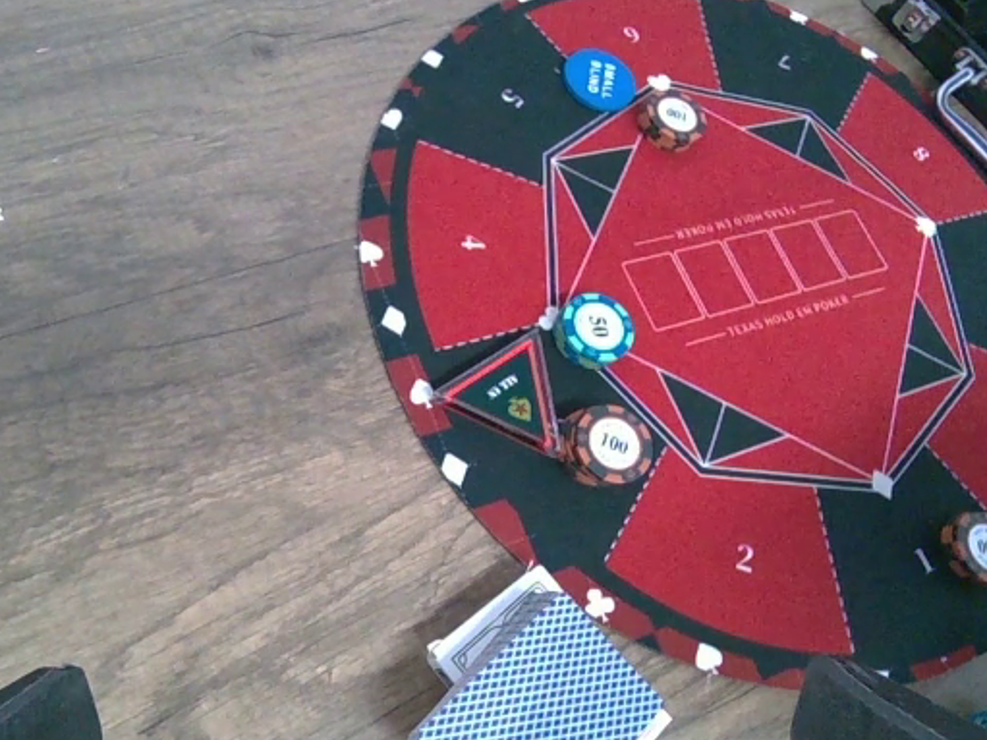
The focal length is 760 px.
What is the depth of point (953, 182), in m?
0.526
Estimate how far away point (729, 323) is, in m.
0.437
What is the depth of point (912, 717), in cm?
7.6
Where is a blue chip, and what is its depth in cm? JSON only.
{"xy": [599, 80], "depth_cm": 48.1}
